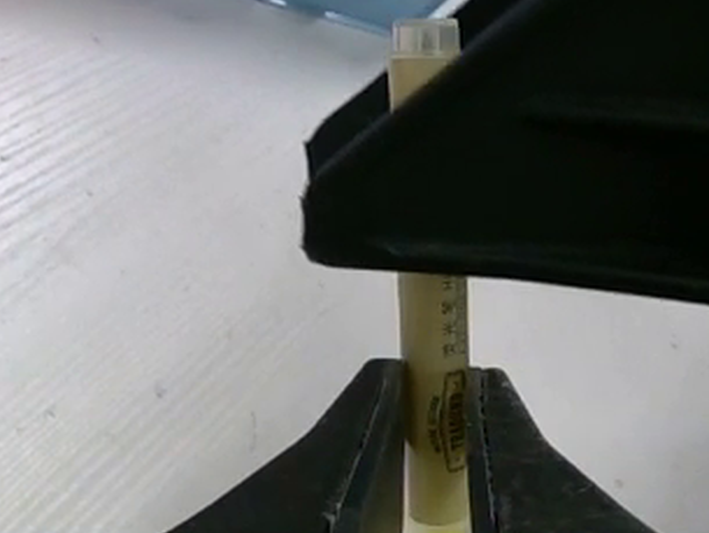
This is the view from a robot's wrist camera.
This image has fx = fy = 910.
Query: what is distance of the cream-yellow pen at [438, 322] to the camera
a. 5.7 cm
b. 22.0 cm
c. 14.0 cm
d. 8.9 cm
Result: c. 14.0 cm
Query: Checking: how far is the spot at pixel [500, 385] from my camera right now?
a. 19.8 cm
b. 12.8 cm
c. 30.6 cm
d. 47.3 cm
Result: b. 12.8 cm
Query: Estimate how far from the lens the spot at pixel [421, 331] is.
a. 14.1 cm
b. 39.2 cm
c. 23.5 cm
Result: a. 14.1 cm
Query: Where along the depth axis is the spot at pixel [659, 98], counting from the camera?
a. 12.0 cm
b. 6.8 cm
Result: a. 12.0 cm
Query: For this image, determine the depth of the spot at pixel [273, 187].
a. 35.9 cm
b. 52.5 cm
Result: a. 35.9 cm
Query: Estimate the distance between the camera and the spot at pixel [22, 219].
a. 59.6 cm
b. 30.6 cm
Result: b. 30.6 cm
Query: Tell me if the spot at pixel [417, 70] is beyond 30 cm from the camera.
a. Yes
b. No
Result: b. No
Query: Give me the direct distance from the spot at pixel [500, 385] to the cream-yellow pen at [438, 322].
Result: 1.7 cm.
